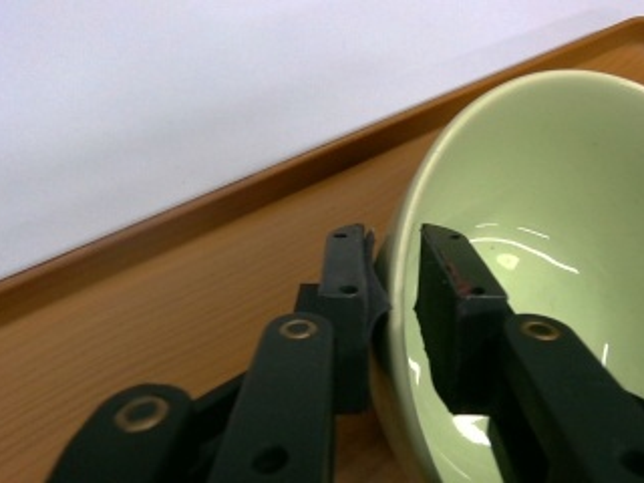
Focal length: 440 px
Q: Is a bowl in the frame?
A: Yes.
